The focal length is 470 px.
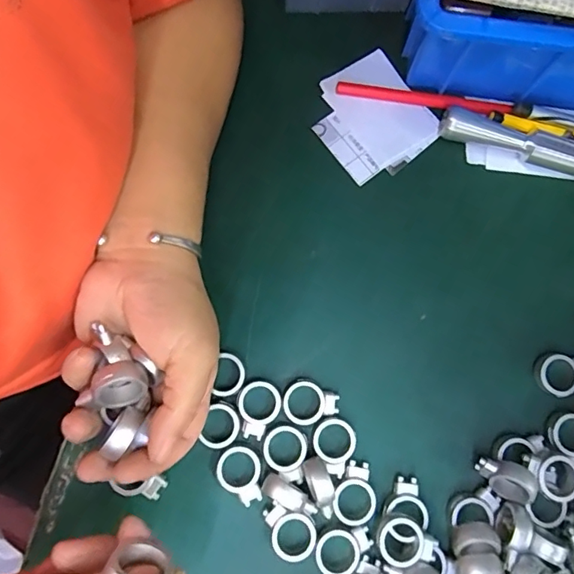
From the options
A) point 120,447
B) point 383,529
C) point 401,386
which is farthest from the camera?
point 401,386

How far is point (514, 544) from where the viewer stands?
0.274 m

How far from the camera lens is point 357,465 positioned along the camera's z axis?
0.295 meters

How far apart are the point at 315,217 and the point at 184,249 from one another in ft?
0.324

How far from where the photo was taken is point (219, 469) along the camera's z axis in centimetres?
29.1

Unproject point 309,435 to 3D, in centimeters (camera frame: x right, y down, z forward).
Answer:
(1.5, 8.8, 29.4)

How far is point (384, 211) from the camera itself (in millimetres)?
319

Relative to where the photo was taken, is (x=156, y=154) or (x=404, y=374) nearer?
(x=156, y=154)

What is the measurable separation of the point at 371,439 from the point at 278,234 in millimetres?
143

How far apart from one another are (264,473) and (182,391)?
0.303 ft

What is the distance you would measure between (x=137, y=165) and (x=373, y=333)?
178 mm

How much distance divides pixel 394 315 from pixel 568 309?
11.7cm

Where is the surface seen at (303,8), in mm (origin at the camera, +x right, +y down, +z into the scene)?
(13, -200, 324)

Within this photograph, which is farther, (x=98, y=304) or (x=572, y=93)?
(x=572, y=93)

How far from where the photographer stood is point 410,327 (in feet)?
1.034

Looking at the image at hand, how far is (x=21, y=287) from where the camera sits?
0.241m

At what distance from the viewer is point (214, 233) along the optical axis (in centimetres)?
31.0

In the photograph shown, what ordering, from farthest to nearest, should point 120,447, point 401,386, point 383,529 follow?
point 401,386 > point 383,529 > point 120,447

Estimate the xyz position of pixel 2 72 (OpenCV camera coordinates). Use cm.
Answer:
(-10.2, -7.8, 17.1)

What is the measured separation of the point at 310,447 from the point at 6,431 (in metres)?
0.258

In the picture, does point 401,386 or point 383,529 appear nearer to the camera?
point 383,529

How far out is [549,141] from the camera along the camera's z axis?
0.297 m

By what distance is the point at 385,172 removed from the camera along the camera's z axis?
320 mm
